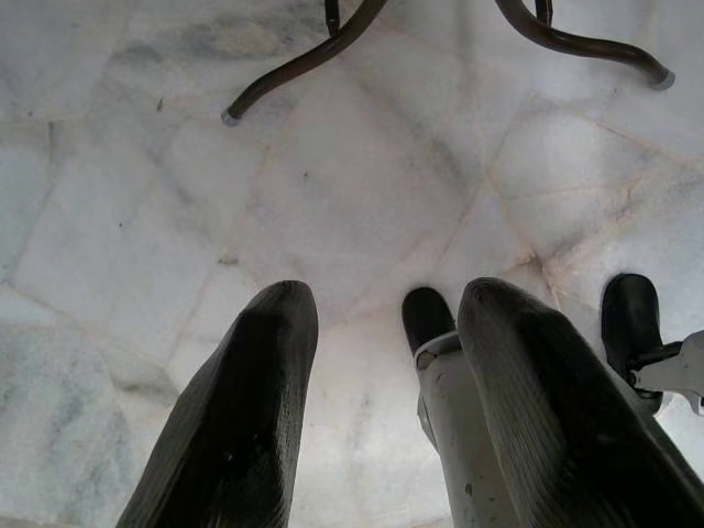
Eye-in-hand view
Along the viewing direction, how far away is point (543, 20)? That's 20.7 inches.
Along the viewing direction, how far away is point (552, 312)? That's 3.0 inches.
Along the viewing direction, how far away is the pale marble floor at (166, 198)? That's 28.3 inches.
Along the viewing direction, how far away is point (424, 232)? That's 26.3 inches.
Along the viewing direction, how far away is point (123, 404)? That's 28.4 inches.
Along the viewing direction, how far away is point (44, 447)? That's 29.0 inches.
